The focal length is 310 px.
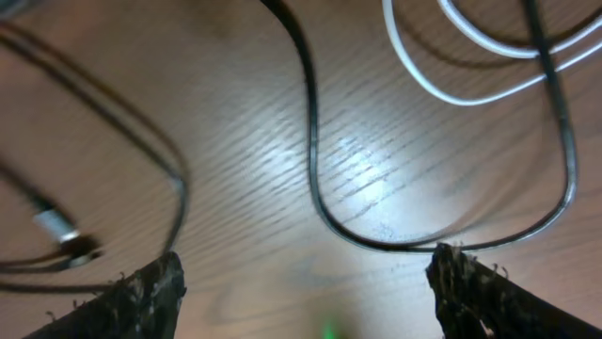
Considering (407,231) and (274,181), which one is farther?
(407,231)

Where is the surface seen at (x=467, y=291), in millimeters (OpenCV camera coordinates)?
(48, 35, 86)

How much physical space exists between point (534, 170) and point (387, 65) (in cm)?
11.2

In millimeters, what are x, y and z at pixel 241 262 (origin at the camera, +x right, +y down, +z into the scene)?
(-41, 68, 221)

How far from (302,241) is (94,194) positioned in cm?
13.3

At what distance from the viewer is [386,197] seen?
18.4cm

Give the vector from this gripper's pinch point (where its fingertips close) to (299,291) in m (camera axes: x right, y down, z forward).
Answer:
(0.001, 0.063, 0.148)

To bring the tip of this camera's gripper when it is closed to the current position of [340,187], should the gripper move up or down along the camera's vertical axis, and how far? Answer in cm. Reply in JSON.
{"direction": "up", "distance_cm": 2.3}

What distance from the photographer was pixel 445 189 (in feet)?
0.594

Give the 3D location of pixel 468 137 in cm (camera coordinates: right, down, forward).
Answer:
(9.0, -1.6, 16.0)

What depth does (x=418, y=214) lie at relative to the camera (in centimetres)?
19.3

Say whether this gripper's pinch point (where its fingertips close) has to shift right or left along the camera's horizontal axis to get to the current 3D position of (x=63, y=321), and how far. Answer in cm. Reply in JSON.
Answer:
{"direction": "left", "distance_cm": 4.7}

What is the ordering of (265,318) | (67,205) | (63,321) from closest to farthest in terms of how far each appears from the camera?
(63,321), (67,205), (265,318)

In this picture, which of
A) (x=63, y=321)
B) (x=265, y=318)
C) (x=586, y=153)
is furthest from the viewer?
(x=265, y=318)

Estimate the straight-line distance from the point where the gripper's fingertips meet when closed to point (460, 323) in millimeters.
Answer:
49

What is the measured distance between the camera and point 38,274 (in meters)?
0.229

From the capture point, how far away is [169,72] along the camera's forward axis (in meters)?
0.140

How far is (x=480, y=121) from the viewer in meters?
0.154

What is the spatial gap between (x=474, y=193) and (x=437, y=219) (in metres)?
0.028

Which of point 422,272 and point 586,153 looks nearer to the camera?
point 586,153

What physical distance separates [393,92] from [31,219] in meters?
0.234

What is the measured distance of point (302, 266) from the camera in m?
0.224

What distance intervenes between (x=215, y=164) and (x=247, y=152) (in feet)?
0.066

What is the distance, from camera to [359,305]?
0.256m

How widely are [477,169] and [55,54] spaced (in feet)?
0.722

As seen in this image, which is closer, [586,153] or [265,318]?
[586,153]

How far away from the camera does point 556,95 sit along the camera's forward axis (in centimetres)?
14.6
